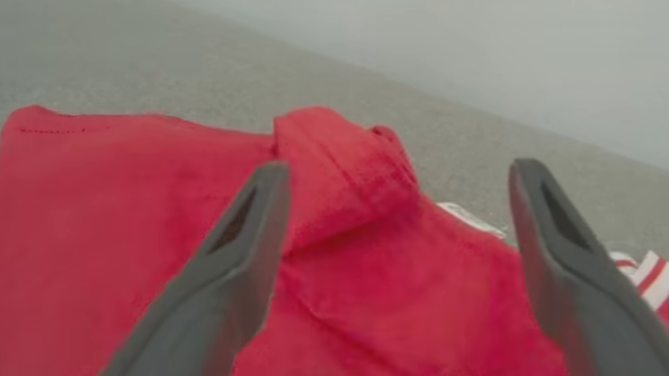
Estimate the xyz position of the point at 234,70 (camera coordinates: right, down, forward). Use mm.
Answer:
(-56, -66, 317)

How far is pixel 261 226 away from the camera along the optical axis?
3.65 inches

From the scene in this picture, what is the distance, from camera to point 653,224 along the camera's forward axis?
257 millimetres

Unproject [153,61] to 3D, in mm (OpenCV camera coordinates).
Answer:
(-98, -70, 313)

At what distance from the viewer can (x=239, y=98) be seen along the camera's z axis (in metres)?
0.294

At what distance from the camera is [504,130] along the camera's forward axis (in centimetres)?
30.7

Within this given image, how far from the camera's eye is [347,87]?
320 mm

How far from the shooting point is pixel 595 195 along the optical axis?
10.61 inches

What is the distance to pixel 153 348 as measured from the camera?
0.075 metres

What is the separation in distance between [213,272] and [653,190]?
0.888 feet

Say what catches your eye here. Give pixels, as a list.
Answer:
- red cloth [395, 346]

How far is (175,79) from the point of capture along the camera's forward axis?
0.995ft
